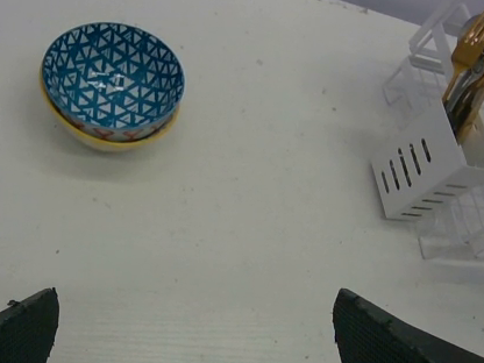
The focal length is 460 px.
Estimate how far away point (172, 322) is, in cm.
39.0
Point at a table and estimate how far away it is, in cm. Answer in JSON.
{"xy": [219, 251], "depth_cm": 43.2}
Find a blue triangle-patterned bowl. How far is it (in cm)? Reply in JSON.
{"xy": [112, 78], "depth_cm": 42.9}
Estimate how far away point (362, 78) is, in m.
0.605
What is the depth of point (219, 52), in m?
0.531
